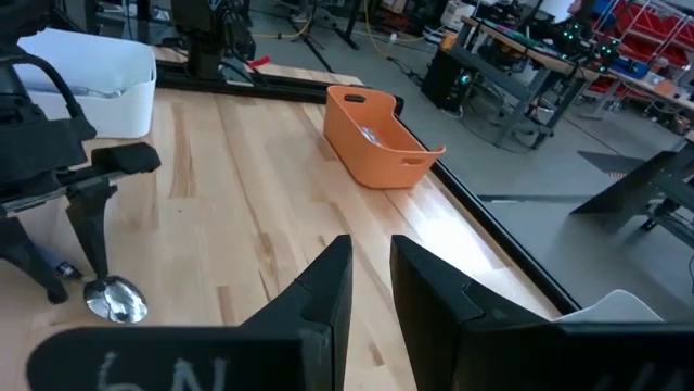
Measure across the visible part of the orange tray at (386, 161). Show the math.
True size ≈ 20.6 cm
Edges: (327, 91), (417, 181)
Size in pixels = √((417 - 327)² + (181 - 91)²) = 127 px
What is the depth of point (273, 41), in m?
3.624
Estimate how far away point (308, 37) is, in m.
4.214
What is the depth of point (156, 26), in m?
2.657
